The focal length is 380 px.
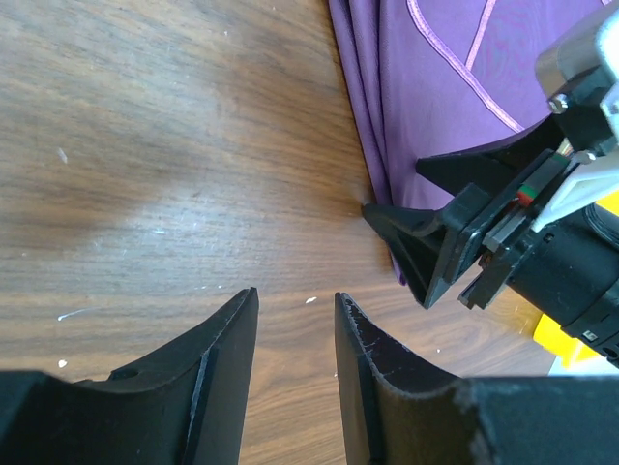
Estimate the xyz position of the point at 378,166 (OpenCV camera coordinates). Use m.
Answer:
(0.043, -0.048, 0.260)

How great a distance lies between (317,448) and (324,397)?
0.059 m

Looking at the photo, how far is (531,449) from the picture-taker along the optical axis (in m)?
0.030

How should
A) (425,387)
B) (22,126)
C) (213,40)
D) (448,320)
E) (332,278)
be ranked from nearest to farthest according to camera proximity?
(425,387) < (22,126) < (213,40) < (332,278) < (448,320)

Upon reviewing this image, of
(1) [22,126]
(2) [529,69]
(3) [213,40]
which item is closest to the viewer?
(1) [22,126]

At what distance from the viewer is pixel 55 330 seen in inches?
7.04

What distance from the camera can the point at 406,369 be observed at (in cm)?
7.5

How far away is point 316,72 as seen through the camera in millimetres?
212

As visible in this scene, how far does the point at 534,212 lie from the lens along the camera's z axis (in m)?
0.156

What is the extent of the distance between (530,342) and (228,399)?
0.621 meters

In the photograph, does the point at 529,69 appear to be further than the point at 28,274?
Yes

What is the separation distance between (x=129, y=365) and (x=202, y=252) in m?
0.136

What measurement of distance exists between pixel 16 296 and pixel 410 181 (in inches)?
9.75

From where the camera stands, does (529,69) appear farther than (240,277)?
Yes

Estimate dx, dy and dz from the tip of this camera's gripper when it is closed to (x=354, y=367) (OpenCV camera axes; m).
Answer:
(0.016, 0.004, -0.068)

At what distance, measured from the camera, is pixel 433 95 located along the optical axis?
272 mm

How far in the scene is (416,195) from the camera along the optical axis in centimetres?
29.7

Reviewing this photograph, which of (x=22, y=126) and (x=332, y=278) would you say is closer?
(x=22, y=126)

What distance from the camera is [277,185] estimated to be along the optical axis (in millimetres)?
223

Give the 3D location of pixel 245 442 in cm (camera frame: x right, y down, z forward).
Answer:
(-5.3, 15.6, 28.2)

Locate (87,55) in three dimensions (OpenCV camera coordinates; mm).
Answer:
(-92, -72, 150)

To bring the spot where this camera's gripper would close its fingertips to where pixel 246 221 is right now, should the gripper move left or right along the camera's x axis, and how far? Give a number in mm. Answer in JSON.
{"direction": "left", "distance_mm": 32}

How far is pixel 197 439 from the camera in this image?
0.229ft

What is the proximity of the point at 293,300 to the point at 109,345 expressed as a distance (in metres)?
0.114

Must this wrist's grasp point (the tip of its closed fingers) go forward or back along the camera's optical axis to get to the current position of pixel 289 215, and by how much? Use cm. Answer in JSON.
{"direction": "forward", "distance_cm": 8.7}

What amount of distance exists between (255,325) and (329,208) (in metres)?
0.125

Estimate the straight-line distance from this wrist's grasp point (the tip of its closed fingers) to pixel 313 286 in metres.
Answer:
0.121
